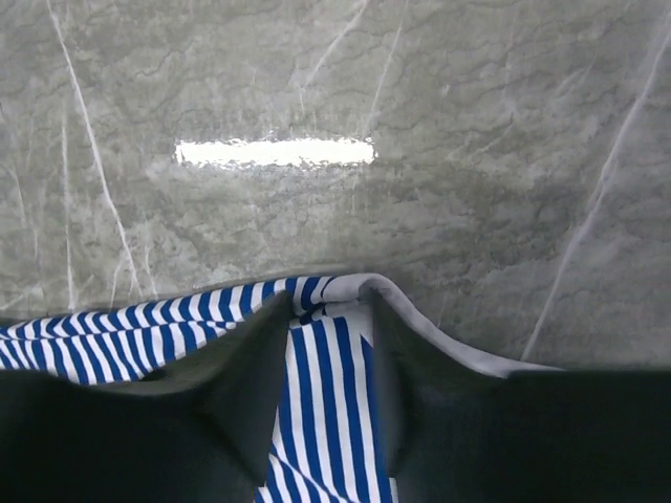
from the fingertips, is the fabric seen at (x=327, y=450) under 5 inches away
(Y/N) Y
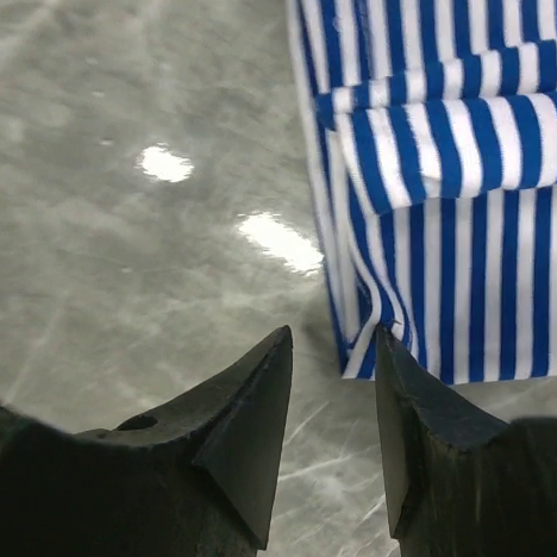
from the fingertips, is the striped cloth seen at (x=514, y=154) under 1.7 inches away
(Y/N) N
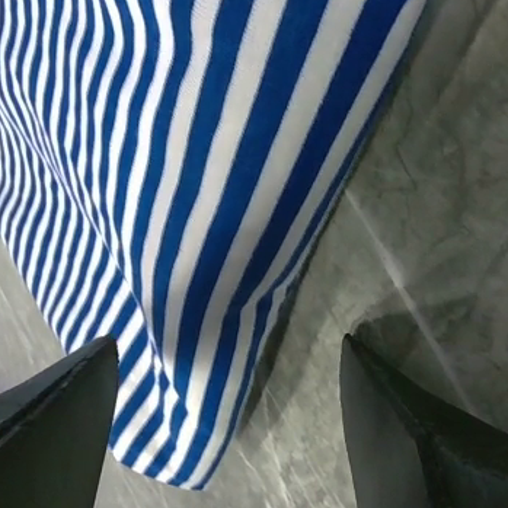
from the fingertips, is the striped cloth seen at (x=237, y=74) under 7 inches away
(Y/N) Y
